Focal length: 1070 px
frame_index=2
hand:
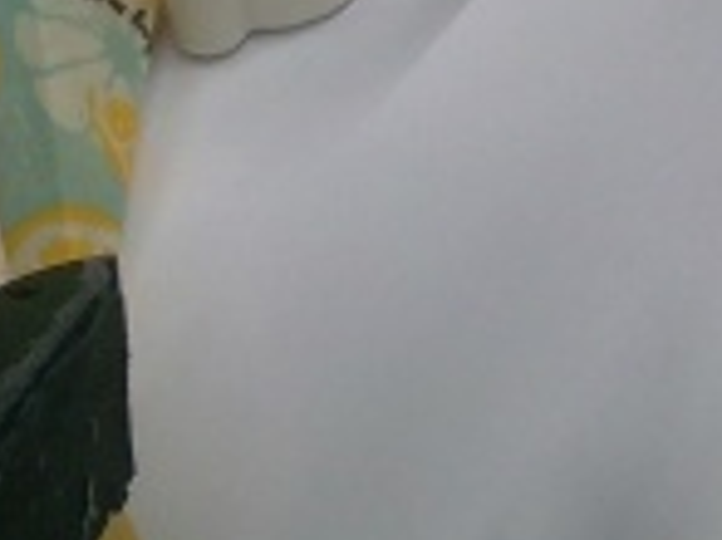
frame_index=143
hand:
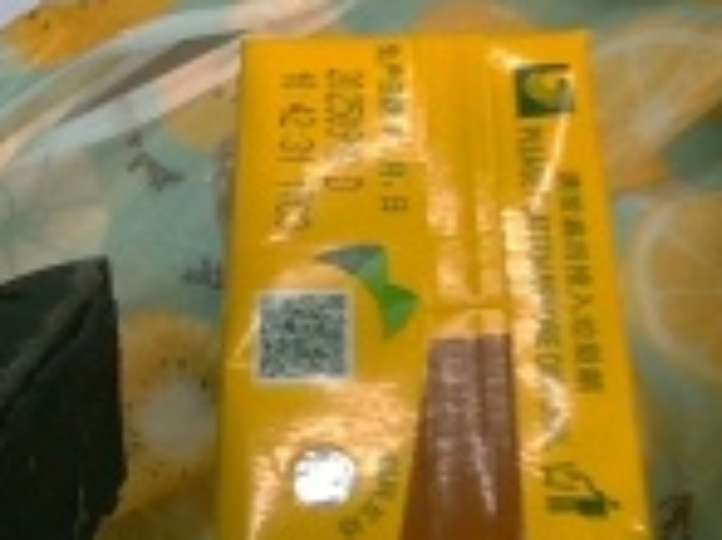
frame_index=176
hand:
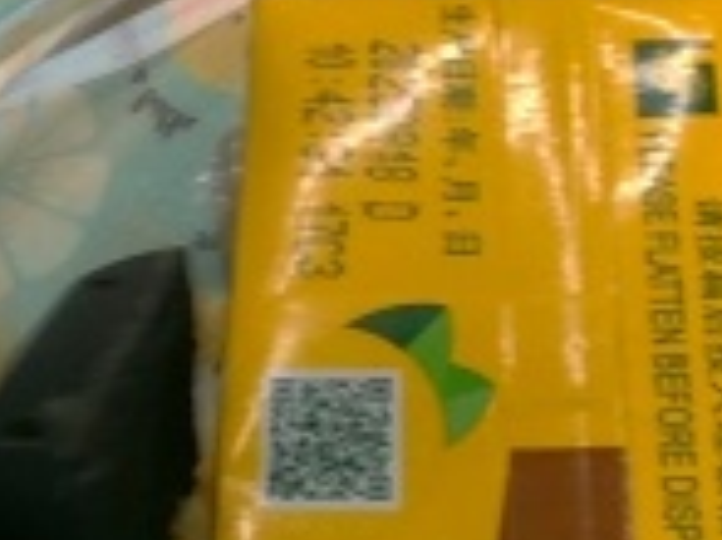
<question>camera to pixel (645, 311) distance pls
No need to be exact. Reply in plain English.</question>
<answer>The estimated depth of pixel (645, 311) from the camera is 76 mm.</answer>
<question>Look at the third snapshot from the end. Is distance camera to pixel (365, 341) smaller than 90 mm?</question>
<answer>nope</answer>
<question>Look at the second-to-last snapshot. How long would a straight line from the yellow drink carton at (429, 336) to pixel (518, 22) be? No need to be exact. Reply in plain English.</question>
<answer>A string stretched from the yellow drink carton at (429, 336) to pixel (518, 22) would measure 152 mm.</answer>
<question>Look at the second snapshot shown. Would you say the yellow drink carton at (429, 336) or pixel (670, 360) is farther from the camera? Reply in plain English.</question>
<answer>When the yellow drink carton at (429, 336) and pixel (670, 360) are compared by camera distance, the farther is pixel (670, 360).</answer>
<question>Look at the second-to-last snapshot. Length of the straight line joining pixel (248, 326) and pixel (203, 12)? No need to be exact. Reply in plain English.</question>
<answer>As the crow flies, pixel (248, 326) to pixel (203, 12) is 138 mm.</answer>
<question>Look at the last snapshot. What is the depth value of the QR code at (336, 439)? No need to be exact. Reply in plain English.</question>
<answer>The camera's distance to the QR code at (336, 439) comes out to 76 mm.</answer>
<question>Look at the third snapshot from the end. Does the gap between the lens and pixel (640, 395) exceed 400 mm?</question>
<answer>nope</answer>
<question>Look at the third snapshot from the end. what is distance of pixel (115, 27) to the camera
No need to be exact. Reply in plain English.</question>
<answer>The range from the camera to pixel (115, 27) is 199 mm.</answer>
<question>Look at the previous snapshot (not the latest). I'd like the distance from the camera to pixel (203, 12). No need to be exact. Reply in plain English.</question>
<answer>Along the camera's viewing axis, pixel (203, 12) is 229 mm out.</answer>
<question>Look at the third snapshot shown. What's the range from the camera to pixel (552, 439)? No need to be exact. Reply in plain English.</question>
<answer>Pixel (552, 439) appears at a camera distance of 74 mm.</answer>
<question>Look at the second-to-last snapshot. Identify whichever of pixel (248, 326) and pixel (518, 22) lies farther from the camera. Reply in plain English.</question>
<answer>Between pixel (518, 22) and pixel (248, 326), the one that lies farther from the camera is pixel (518, 22).</answer>
